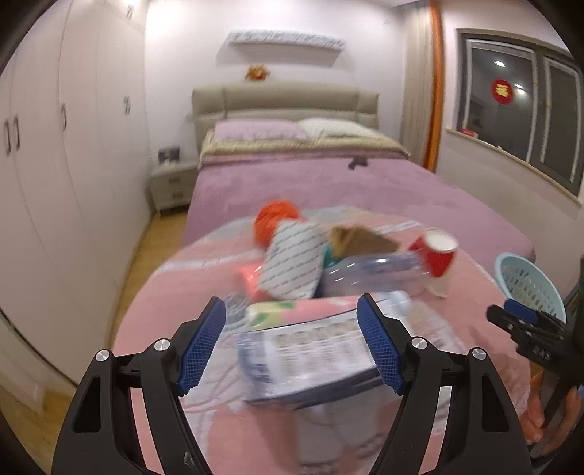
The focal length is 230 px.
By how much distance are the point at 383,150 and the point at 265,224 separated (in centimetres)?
172.5

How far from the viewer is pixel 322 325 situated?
7.00 inches

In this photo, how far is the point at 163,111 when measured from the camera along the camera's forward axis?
1580mm

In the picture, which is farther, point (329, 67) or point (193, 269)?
point (329, 67)

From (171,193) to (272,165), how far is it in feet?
3.312

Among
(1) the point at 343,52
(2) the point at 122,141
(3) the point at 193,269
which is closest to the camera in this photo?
(3) the point at 193,269

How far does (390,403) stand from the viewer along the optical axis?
0.157 meters

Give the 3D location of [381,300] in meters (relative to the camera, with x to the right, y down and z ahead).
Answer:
(0.090, 0.059, 0.211)

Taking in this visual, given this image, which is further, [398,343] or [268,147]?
[268,147]

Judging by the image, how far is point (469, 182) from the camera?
1.615 metres

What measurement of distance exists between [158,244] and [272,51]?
6.531ft

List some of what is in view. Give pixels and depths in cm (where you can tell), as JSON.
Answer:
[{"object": "nightstand", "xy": [171, 182], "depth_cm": 167.3}, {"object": "light blue basket", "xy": [526, 284]}, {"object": "dotted pouch", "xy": [294, 261], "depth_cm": 22.9}, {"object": "window", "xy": [522, 120]}, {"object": "orange bag", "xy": [273, 219]}, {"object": "clear plastic bottle", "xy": [368, 276]}]

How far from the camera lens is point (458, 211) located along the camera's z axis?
92.3 centimetres

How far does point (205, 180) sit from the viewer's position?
3.724ft

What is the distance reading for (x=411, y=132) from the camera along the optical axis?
6.822ft

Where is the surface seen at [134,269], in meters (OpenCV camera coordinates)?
(-1.072, 0.181, 1.238)

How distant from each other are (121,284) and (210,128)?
4.573 feet

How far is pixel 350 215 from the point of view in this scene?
0.410 metres
